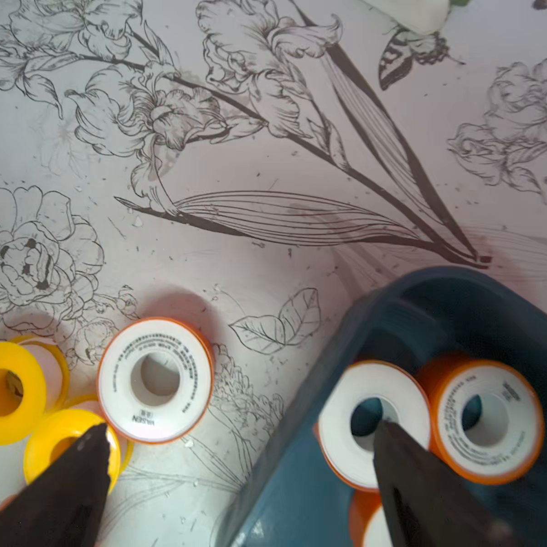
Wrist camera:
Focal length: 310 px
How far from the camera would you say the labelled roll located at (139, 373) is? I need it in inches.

Somewhere near 8.0 in.

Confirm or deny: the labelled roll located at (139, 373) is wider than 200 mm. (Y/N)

N

